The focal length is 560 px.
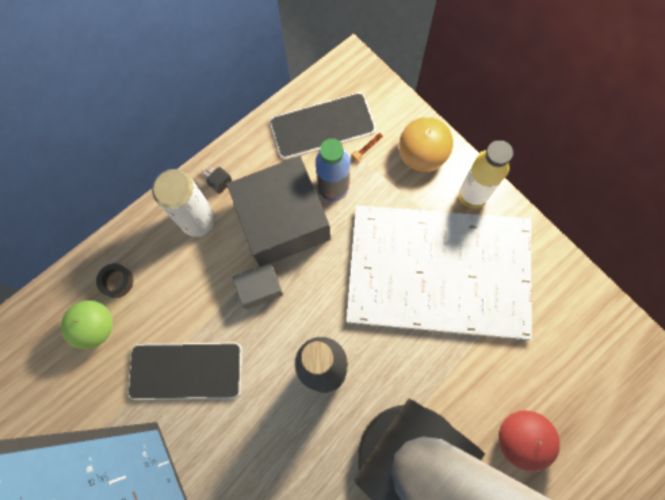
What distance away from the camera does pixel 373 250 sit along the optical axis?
0.786 meters

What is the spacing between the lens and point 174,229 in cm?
81.7

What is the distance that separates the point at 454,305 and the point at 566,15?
1.507 ft

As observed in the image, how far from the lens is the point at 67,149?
99.9cm

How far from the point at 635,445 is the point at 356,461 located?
356 mm

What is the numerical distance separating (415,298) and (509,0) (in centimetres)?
51.1

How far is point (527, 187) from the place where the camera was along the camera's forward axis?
1.241 m

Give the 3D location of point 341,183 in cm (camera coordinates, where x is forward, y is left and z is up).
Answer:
(76.4, -1.3, 9.1)

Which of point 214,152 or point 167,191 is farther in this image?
point 214,152

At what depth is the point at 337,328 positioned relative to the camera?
774 mm

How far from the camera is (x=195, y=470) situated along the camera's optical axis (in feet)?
2.394

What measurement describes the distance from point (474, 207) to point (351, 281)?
212 mm

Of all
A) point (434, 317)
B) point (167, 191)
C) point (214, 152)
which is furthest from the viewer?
point (214, 152)

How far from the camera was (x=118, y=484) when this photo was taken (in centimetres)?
44.6

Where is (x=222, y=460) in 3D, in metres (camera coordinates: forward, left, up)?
(0.733, 0.144, -0.276)

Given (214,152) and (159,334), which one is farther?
(214,152)

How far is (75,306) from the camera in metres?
0.735

